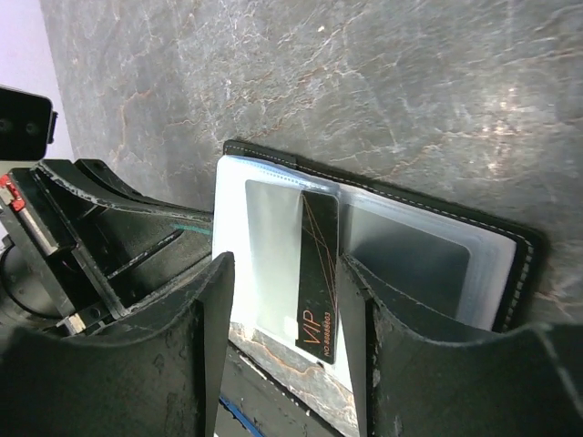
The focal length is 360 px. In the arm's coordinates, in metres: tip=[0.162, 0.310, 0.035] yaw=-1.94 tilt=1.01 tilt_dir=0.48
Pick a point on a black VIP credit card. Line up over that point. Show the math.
Black VIP credit card: pixel (316, 296)
Spot straight below the gripper: (309, 253)
Offset right in the picture ≈ 0.003 m
Offset up in the picture ≈ -0.020 m
Picture right, in the arm's axes = (cos(yaw), sin(yaw)) = (cos(-1.94), sin(-1.94)) = (-0.361, -0.933)
Picture up, in the arm's axes = (-sin(yaw), cos(yaw)) = (0.933, -0.361)
Move = offset right · picture right + offset up · picture up = 0.003 · (-0.361, -0.933) + (-0.020) · (0.933, -0.361) = (-0.020, 0.004) m
Target = tip + move = (0.162, 0.310) + (-0.020, 0.004) = (0.142, 0.314) m
Distance to move = √((-0.020)² + 0.004²) = 0.02040 m
Lined up to begin with (within 0.02 m)? 0.02040 ≥ 0.02, so no
